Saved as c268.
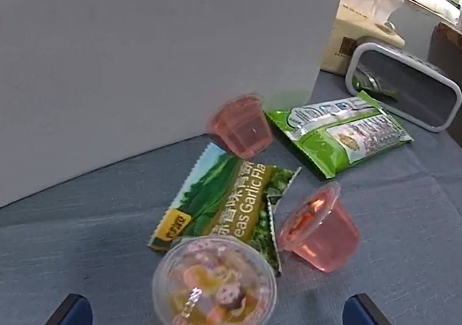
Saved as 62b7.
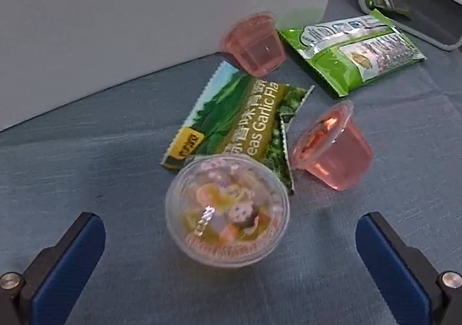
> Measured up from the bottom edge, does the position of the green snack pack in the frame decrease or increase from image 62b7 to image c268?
Decrease
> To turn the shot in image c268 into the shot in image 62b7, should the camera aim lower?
Yes
